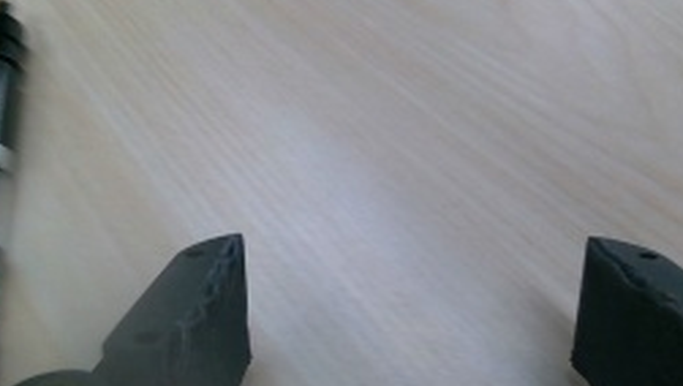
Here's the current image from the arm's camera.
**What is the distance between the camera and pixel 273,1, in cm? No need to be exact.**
about 17 cm

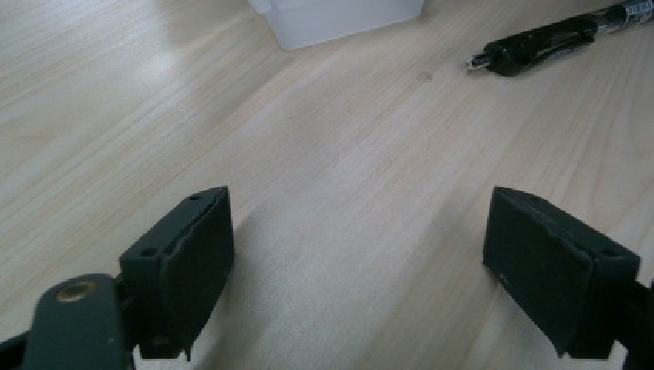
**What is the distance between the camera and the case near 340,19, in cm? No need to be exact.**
about 16 cm

